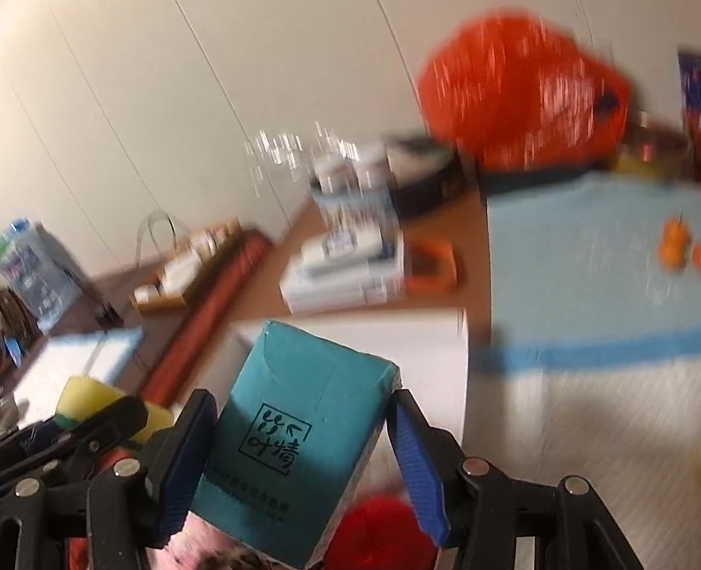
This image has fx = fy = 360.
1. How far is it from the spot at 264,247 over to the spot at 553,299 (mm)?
About 734 mm.
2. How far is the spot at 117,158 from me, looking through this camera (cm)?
About 86.4 cm.
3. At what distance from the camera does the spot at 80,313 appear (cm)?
About 97.0 cm.
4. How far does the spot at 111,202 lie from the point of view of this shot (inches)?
About 38.7 in.
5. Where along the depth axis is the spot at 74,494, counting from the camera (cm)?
About 5.4 cm.
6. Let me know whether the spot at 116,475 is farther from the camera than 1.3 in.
Yes.
